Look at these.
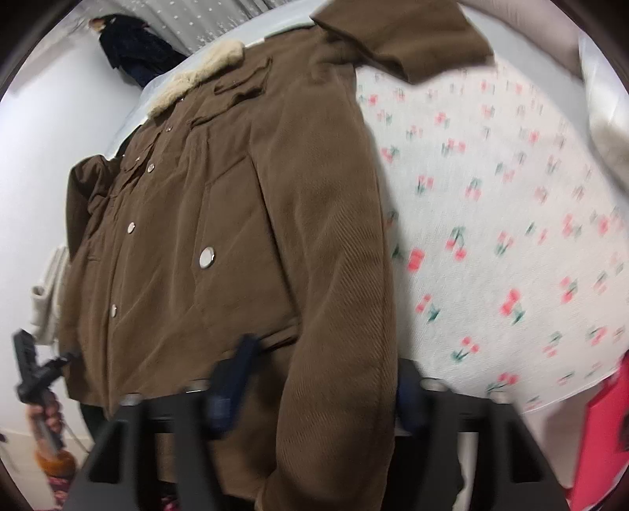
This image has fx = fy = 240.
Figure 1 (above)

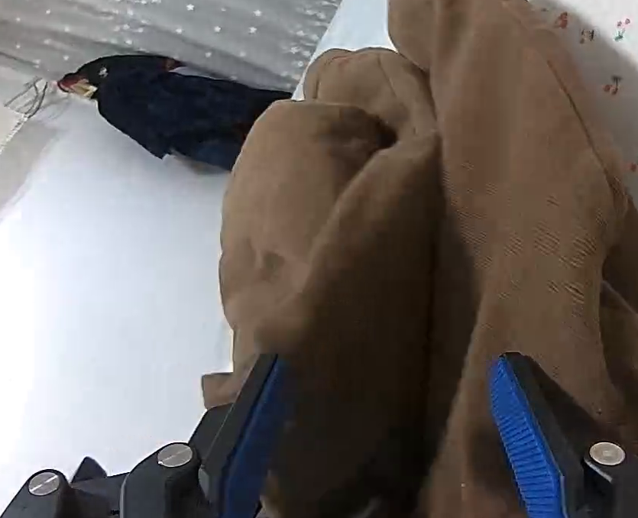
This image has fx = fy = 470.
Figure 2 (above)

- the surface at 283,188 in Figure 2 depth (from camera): 22.2 cm
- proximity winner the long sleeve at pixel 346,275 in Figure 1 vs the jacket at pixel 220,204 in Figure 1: the long sleeve
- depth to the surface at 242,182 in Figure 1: 17.2 cm
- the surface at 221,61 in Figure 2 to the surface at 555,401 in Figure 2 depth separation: 216.1 cm
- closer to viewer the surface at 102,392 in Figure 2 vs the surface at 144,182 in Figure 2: the surface at 102,392 in Figure 2
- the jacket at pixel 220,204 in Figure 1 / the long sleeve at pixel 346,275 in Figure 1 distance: 12.7 cm
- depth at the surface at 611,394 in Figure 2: 8.9 cm
